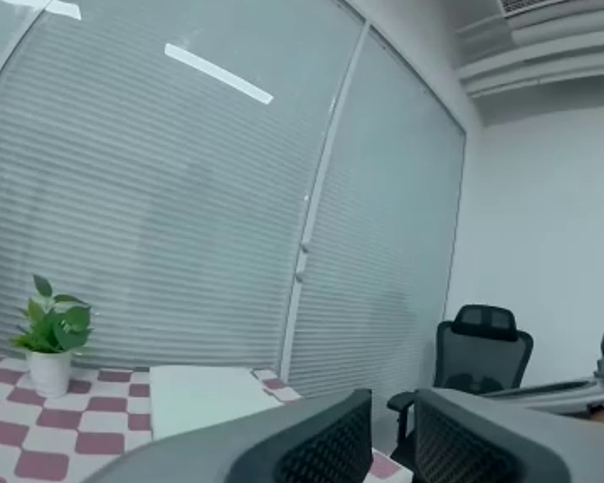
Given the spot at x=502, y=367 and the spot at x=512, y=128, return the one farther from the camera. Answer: spot at x=512, y=128
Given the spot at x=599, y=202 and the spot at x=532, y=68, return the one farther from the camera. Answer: spot at x=532, y=68
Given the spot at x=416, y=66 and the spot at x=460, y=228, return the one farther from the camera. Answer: spot at x=460, y=228
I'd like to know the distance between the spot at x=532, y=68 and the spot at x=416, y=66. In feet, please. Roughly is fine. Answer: 3
